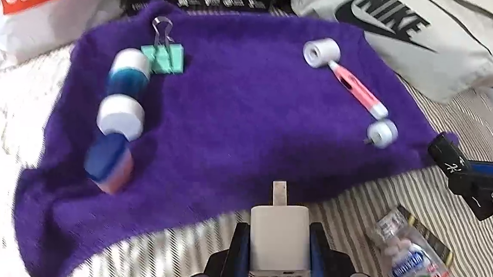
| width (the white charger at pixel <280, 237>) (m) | 0.025 |
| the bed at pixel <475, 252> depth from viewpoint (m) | 0.211 |
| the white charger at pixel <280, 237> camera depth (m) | 0.103 |
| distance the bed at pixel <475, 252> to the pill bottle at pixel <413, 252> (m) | 0.129 |
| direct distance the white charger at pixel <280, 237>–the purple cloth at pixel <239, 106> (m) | 0.153 |
